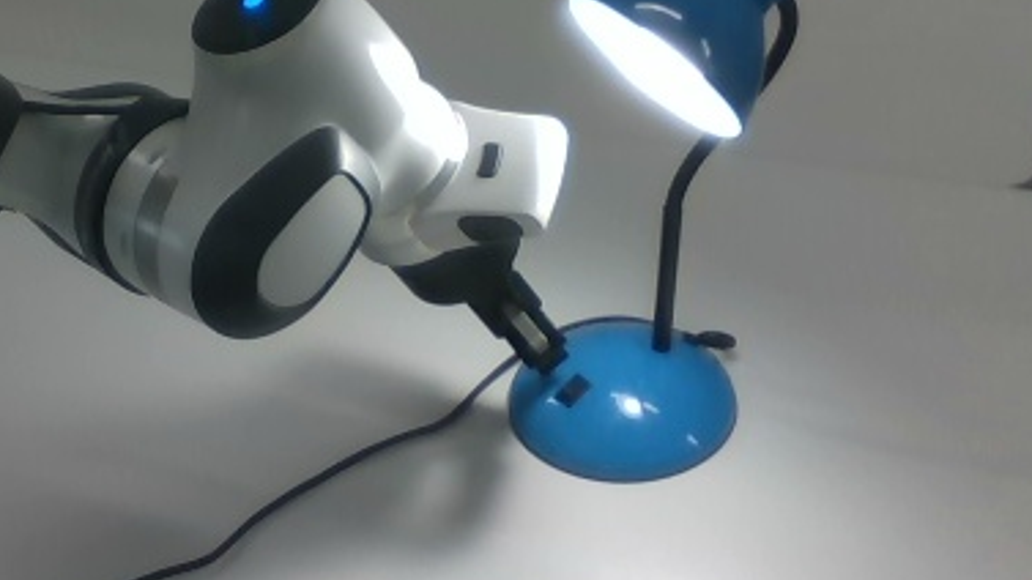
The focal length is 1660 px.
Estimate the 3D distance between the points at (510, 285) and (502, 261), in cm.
2.0
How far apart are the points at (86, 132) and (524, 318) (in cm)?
27.1
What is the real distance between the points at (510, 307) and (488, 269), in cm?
3.6
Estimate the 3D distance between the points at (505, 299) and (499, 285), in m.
0.012
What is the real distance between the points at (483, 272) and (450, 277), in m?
0.019
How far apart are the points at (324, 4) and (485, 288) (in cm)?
21.9
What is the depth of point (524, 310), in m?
0.932
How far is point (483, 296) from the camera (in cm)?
91.6
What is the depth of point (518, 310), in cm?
92.9
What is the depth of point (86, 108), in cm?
84.5
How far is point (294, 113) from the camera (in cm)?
77.7
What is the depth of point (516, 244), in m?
0.917
